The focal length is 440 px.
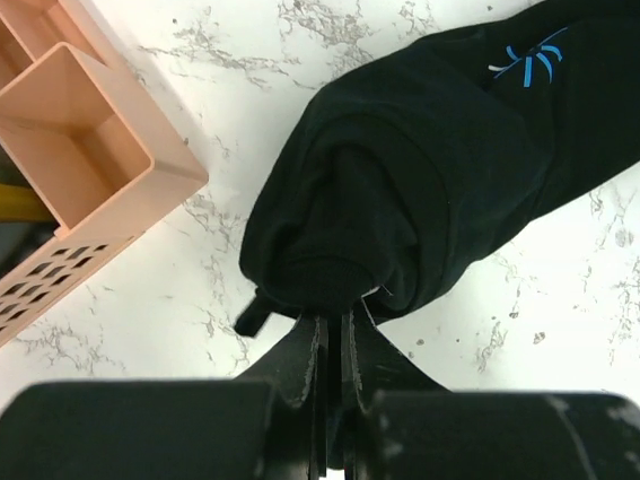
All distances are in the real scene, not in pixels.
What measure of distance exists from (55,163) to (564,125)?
0.321 meters

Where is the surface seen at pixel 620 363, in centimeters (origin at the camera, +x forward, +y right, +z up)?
(30.8, 21.9, -9.0)

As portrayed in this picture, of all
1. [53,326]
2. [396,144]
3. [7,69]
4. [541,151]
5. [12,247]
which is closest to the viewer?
[396,144]

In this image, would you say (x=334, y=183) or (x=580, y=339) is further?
(x=580, y=339)

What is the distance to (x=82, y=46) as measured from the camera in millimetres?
314

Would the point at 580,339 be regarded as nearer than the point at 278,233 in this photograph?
No

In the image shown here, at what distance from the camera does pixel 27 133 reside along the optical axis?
27.1 cm

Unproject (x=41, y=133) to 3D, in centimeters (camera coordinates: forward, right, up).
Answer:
(28.4, -17.4, 6.6)

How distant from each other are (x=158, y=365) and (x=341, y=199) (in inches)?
9.80

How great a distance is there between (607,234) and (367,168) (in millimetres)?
234

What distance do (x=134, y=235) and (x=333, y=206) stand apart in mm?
221

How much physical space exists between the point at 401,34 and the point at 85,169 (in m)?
0.238

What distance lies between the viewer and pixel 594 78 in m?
0.275

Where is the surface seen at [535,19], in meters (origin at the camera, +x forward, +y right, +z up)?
(0.285, 0.142, 0.145)

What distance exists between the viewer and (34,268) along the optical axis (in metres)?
0.263

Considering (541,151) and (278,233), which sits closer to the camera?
(278,233)

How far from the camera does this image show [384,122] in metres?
0.178

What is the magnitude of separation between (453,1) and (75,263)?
1.039 feet

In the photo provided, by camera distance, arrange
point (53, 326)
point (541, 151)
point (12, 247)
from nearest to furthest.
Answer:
point (12, 247), point (541, 151), point (53, 326)

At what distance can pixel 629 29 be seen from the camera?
274mm

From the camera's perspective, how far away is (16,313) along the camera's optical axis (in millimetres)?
311

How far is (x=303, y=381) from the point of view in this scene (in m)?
0.076

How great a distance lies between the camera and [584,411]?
31 millimetres
